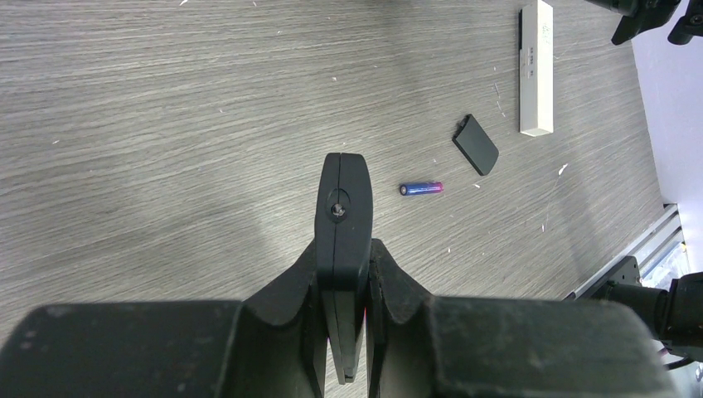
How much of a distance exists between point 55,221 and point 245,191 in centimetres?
10.5

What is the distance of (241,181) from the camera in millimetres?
247

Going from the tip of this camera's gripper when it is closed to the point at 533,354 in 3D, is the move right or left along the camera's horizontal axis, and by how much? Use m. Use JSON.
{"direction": "right", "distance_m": 0.019}

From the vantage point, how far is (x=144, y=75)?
0.220 metres

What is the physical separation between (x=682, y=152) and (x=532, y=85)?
0.402m

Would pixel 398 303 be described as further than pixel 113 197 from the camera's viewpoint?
No

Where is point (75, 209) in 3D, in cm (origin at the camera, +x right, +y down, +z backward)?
(-15.5, 0.5, -19.9)

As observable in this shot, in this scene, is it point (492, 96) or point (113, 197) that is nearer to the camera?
point (113, 197)

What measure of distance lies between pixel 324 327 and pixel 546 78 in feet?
1.378

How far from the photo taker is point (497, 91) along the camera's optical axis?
39.7 cm

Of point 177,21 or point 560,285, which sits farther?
point 560,285

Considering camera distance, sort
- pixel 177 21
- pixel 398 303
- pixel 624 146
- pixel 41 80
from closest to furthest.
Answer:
pixel 398 303 < pixel 41 80 < pixel 177 21 < pixel 624 146

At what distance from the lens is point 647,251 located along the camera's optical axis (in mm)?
566

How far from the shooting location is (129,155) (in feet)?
0.701

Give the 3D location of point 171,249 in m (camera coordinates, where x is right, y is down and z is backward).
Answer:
(-0.112, 0.031, -0.222)

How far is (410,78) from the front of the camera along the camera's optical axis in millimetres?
332

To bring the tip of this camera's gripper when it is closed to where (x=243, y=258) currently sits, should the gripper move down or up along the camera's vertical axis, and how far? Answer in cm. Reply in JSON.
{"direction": "down", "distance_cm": 2.2}

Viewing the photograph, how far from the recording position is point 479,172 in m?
0.370

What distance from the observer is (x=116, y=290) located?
0.676ft

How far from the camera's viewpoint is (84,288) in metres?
0.199

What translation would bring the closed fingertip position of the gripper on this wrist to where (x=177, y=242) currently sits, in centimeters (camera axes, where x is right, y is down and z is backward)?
(-10.6, 0.8, -7.5)

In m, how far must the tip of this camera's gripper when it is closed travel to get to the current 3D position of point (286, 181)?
0.127

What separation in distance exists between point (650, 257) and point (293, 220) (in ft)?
2.000

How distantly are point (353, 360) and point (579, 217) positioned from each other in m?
0.454

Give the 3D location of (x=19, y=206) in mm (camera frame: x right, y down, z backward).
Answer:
(-175, 3, -187)

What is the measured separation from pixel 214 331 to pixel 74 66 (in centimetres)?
24.0

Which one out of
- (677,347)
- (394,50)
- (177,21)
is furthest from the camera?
(677,347)
